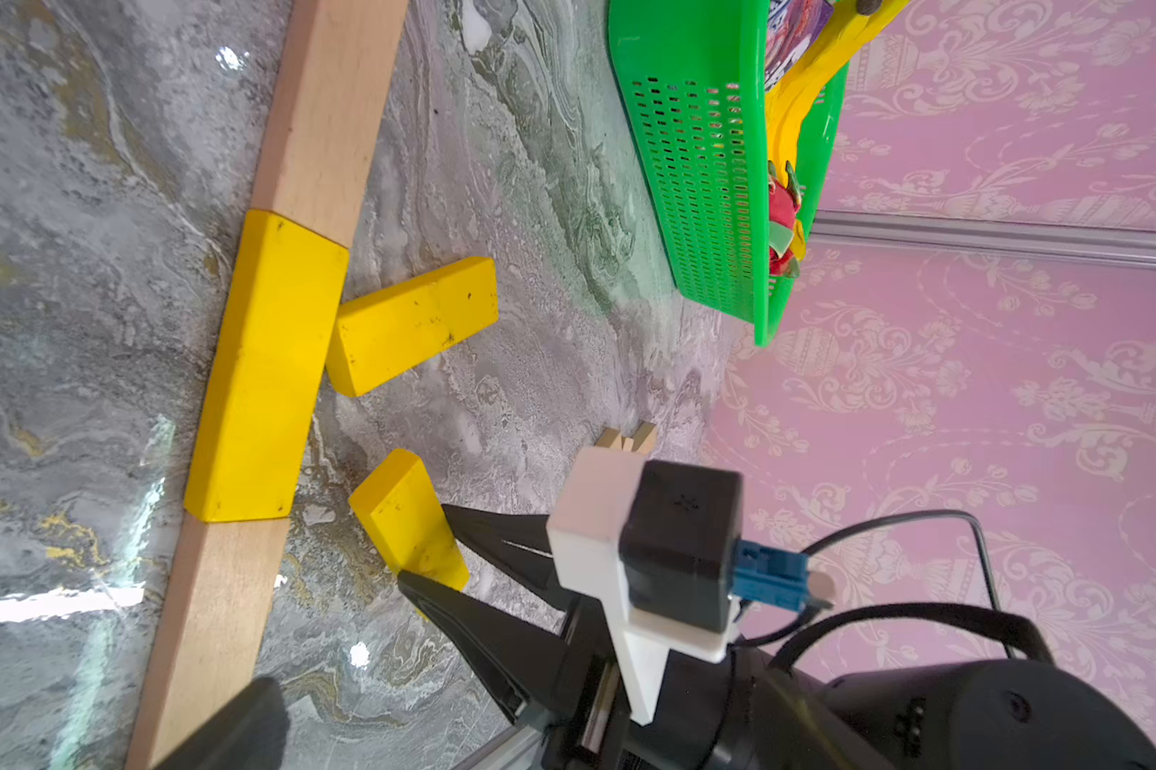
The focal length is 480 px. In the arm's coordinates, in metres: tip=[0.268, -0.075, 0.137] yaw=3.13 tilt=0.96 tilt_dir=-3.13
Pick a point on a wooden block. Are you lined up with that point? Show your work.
Wooden block: at (226, 563)
Going straight down, the gripper lands at: (230, 500)
Offset right in the image ≈ -0.006 m
Offset up in the image ≈ -0.019 m
Image right, in the arm's axes = (cos(yaw), sin(yaw)) = (cos(3.13), sin(3.13)) = (-1.000, 0.012)
Image up, in the arm's axes = (-sin(yaw), cos(yaw)) = (-0.012, -1.000)
Move = offset right × image right + offset up × image up = -0.006 × (-1.000, 0.012) + (-0.019) × (-0.012, -1.000) = (0.006, 0.019) m
Target = tip + move = (0.268, -0.075) + (0.006, 0.019) = (0.274, -0.056) m
Distance to move = √(0.006² + 0.019²) = 0.01992 m
Lined up (within 0.02 m)? 0.01992 < 0.02, so yes
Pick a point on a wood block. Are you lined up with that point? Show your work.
Wood block: at (346, 34)
Going straight down, the gripper lands at: (230, 500)
Offset right in the image ≈ 0.067 m
Offset up in the image ≈ 0.124 m
Image right, in the arm's axes = (cos(yaw), sin(yaw)) = (cos(3.13), sin(3.13)) = (-1.000, 0.012)
Image up, in the arm's axes = (-sin(yaw), cos(yaw)) = (-0.012, -1.000)
Move = offset right × image right + offset up × image up = 0.067 × (-1.000, 0.012) + 0.124 × (-0.012, -1.000) = (-0.068, -0.123) m
Target = tip + move = (0.268, -0.075) + (-0.068, -0.123) = (0.200, -0.198) m
Distance to move = √((-0.068)² + (-0.123)²) = 0.141 m
Lined up (within 0.02 m)? 0.141 ≥ 0.02, so no
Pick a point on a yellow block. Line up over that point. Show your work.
Yellow block: at (292, 267)
Going straight down, the gripper lands at: (230, 500)
Offset right in the image ≈ 0.035 m
Offset up in the image ≈ 0.063 m
Image right, in the arm's axes = (cos(yaw), sin(yaw)) = (cos(3.13), sin(3.13)) = (-1.000, 0.012)
Image up, in the arm's axes = (-sin(yaw), cos(yaw)) = (-0.012, -1.000)
Move = offset right × image right + offset up × image up = 0.035 × (-1.000, 0.012) + 0.063 × (-0.012, -1.000) = (-0.036, -0.063) m
Target = tip + move = (0.268, -0.075) + (-0.036, -0.063) = (0.232, -0.138) m
Distance to move = √((-0.036)² + (-0.063)²) = 0.073 m
Lined up to begin with (within 0.02 m)? 0.073 ≥ 0.02, so no
